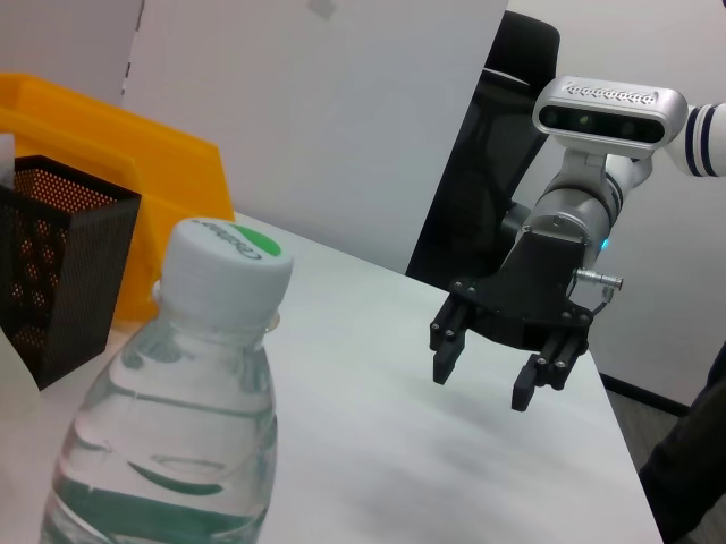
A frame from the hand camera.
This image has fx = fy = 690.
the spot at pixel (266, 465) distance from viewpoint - 191 mm
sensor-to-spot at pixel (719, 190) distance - 2306 mm
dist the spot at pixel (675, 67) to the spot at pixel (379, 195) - 1744 mm
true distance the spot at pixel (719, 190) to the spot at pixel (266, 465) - 2468 mm
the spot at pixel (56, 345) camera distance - 389 mm
